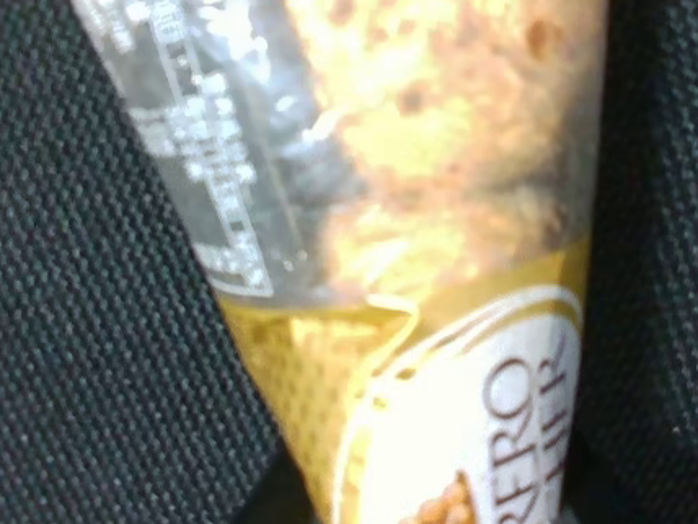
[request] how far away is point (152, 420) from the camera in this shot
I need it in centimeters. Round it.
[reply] Maybe 14 centimeters.
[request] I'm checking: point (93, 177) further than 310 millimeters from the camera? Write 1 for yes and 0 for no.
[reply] 0
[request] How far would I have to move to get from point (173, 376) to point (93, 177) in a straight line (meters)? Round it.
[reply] They're about 0.03 meters apart.
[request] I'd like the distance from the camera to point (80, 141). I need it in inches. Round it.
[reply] 5 inches or so.
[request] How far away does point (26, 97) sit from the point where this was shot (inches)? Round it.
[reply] Point (26, 97) sits about 5 inches away.
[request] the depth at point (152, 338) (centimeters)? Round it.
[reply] Around 13 centimeters.
